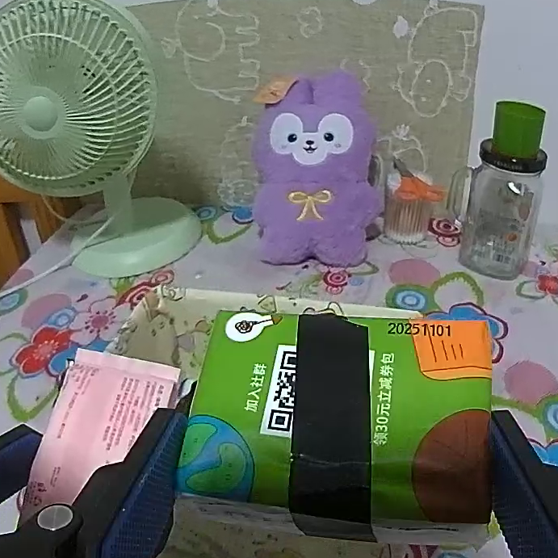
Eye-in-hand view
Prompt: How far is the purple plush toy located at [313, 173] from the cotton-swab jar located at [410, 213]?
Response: 0.13 metres

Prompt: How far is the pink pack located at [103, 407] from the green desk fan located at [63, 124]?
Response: 0.35 metres

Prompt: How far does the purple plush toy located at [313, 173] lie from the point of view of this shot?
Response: 0.51 metres

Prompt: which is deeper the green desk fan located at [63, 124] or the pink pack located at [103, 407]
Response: The green desk fan

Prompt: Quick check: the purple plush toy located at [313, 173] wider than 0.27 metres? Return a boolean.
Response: False

